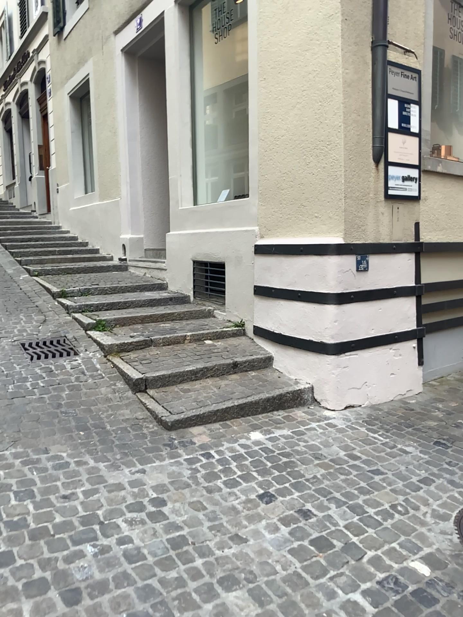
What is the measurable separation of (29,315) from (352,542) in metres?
3.67

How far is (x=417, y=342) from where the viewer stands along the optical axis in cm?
428

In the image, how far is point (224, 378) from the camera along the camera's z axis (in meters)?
3.82

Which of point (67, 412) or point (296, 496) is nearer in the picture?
point (296, 496)

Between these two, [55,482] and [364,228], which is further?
[364,228]

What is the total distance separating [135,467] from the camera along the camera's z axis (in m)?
2.67

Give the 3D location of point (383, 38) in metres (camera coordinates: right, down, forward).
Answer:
(1.14, -1.96, 3.82)

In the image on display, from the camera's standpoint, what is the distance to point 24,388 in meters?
3.41

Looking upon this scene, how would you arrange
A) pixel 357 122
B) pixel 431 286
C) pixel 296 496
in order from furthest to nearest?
pixel 431 286
pixel 357 122
pixel 296 496

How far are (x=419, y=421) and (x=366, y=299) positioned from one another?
3.09 feet

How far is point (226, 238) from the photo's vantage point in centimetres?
488

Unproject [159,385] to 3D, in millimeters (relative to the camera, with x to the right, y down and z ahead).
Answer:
(-509, 599, 3656)

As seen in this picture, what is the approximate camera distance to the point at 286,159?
161 inches

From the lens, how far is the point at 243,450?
2975 mm

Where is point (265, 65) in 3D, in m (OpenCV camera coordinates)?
(0.29, -1.96, 4.23)

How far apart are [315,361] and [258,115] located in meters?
2.17

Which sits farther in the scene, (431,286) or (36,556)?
(431,286)

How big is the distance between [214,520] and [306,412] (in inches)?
56.0

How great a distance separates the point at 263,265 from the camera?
13.9 feet

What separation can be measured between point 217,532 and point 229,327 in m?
2.62

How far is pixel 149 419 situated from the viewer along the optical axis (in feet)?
10.7

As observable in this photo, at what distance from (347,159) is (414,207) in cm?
87

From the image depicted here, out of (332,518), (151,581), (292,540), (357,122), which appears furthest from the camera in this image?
(357,122)
